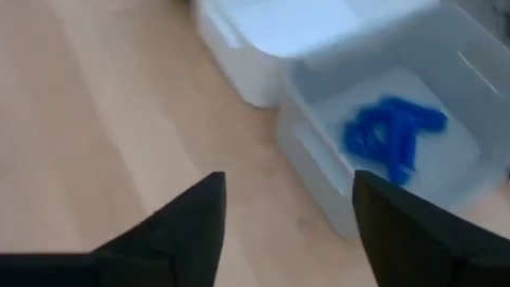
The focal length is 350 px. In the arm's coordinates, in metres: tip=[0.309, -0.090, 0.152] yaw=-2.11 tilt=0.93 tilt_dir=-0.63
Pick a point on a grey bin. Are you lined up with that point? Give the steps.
Grey bin: pixel (509, 92)
Spot straight below the gripper: (242, 271)
Gap right in the image ≈ 0.217 m
Gap up in the image ≈ 0.137 m
Image right, in the arm's axes = (cos(yaw), sin(yaw)) = (cos(-2.11), sin(-2.11)) = (-0.513, -0.858)
Image up, in the arm's axes = (-sin(yaw), cos(yaw)) = (0.858, -0.513)
Move = gap right · image right + gap up · image up = 0.217 · (-0.513, -0.858) + 0.137 · (0.858, -0.513) = (0.006, -0.256) m
Goal = tip + move = (0.309, -0.090) + (0.006, -0.256) = (0.315, -0.346) m
Distance to move = √(0.006² + (-0.256)²) = 0.256 m
Lined up (within 0.02 m)? 0.256 ≥ 0.02, so no
